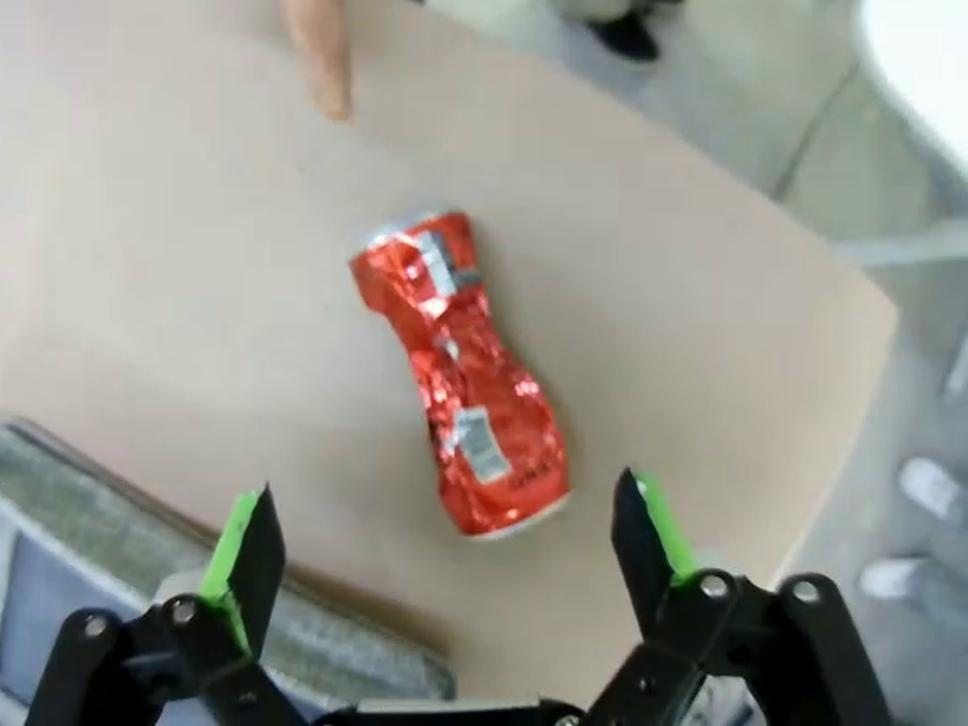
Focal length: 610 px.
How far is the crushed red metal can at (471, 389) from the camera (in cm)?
22.4
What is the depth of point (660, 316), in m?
0.26
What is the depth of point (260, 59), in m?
0.26
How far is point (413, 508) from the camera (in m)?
0.27
